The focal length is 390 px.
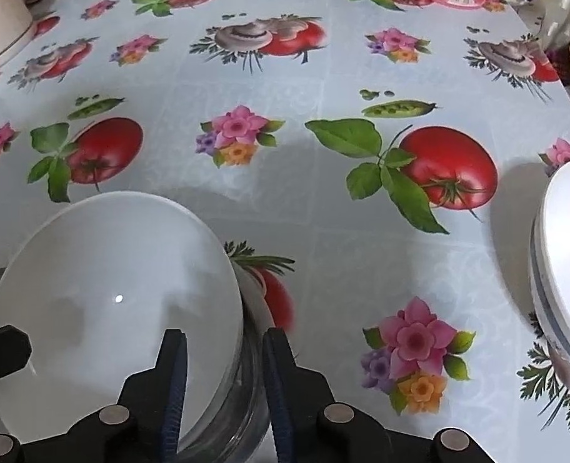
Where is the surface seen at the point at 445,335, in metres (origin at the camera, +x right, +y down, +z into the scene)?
(0.082, 0.051, 0.177)

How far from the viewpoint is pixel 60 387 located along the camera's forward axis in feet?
0.438

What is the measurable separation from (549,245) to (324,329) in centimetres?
11.4

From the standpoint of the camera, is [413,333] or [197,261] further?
[413,333]

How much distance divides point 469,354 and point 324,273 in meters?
0.088

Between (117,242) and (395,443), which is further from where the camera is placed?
(117,242)

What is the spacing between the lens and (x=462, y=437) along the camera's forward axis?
6.9 centimetres

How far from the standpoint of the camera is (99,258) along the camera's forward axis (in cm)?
15.5

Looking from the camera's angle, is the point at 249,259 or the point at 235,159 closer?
the point at 249,259

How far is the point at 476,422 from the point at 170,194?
21.8 cm

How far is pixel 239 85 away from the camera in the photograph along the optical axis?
0.281 metres

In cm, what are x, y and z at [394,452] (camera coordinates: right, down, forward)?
(2.5, 4.7, 7.1)

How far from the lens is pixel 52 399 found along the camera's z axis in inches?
4.99

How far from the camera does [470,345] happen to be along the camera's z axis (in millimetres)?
173

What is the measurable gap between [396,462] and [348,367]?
10.7 centimetres

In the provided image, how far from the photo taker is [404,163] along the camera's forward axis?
0.231 m

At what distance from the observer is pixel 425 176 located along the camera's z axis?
225 mm
